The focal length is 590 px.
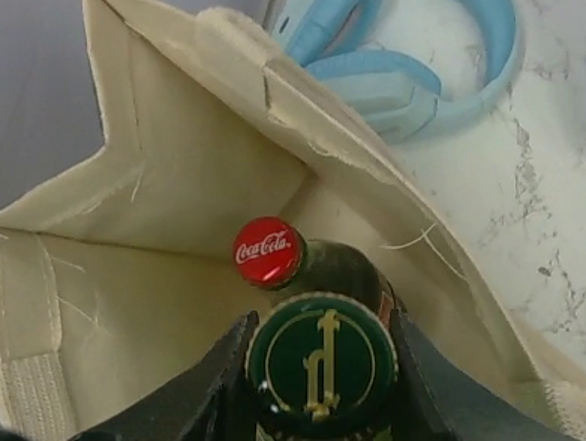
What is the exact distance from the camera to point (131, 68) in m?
0.27

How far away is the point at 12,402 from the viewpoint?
250 mm

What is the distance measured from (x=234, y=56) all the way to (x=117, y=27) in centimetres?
6.4

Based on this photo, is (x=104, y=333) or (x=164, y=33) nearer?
(x=164, y=33)

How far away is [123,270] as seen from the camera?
0.33 metres

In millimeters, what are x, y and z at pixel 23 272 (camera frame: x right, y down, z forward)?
(-117, 23, 262)

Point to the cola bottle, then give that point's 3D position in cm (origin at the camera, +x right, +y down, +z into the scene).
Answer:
(267, 251), at (-1.0, 1.2, 22.8)

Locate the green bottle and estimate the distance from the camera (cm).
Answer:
(321, 375), 10.6 cm

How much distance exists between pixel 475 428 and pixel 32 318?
0.23 m

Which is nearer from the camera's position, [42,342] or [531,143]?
[42,342]

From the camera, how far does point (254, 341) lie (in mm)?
110

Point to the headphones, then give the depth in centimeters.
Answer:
[363,83], 45.4 centimeters

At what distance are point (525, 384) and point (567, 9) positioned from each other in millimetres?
447

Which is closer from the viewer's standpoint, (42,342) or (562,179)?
(42,342)

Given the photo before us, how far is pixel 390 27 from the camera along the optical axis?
564 mm

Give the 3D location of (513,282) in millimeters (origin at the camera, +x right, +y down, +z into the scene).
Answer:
(180, 51, 467)

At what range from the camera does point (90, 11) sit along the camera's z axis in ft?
0.83

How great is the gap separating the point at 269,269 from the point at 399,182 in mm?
59

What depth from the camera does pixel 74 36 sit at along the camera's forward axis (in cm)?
42.2

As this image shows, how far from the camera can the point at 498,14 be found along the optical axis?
0.50 metres

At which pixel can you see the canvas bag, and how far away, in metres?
(146, 263), 0.357 metres
